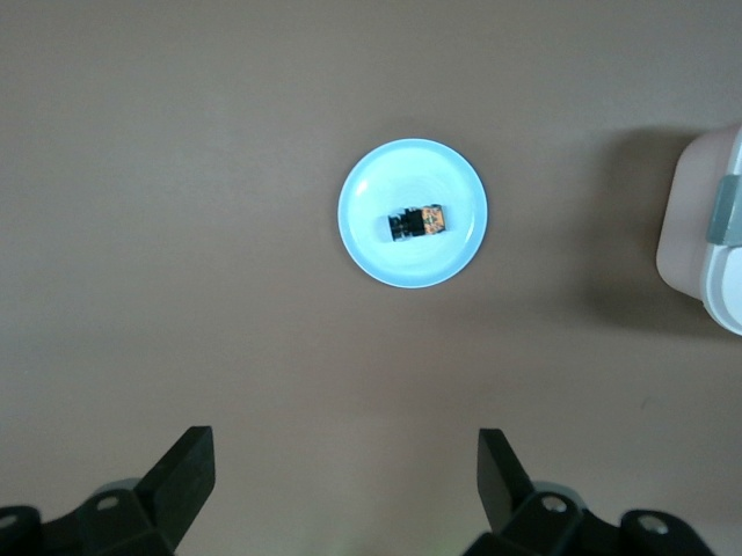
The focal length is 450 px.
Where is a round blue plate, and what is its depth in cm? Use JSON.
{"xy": [383, 261], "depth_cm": 58.6}
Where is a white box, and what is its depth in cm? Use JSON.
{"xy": [696, 220], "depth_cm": 47.9}
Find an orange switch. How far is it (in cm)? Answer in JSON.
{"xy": [419, 220], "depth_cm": 55.1}
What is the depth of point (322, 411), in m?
0.64
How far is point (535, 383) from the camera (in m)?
0.62
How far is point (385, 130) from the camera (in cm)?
56.3
